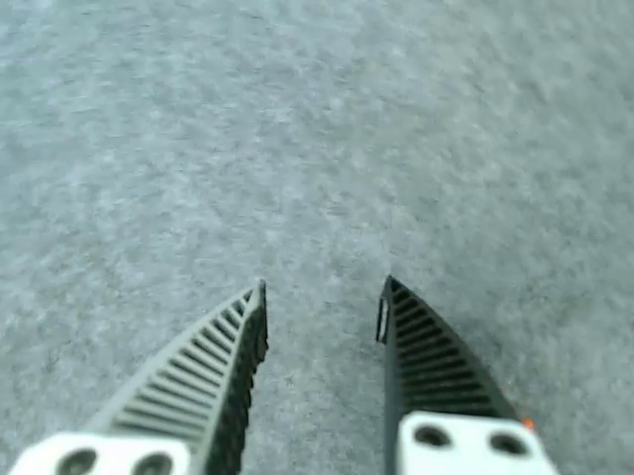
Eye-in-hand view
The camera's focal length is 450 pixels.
range to the spot at (x=550, y=220) = 9.4 inches
the spot at (x=92, y=227) distance to camera = 8.6 inches
depth gap the spot at (x=614, y=15) vs the spot at (x=96, y=345) = 2.2 inches
the spot at (x=537, y=408) distance to camera = 8.8 inches
